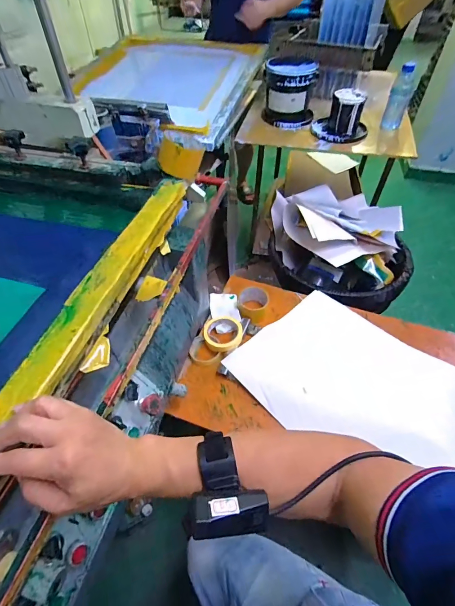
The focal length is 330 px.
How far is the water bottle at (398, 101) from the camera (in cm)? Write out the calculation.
Edges: (412, 61), (388, 131)
True size: about 28.3 cm
Apparent size = sqrt((412 - 388)^2 + (131 - 61)^2) = 74 px
Distance = focal length * true size / apparent size = 330 * 28.3 / 74 = 126.2 cm
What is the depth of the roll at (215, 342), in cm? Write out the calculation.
Edges: (202, 334), (243, 334)
True size: about 10.8 cm
Apparent size = 243 - 202 = 41 px
Distance = focal length * true size / apparent size = 330 * 10.8 / 41 = 86.9 cm
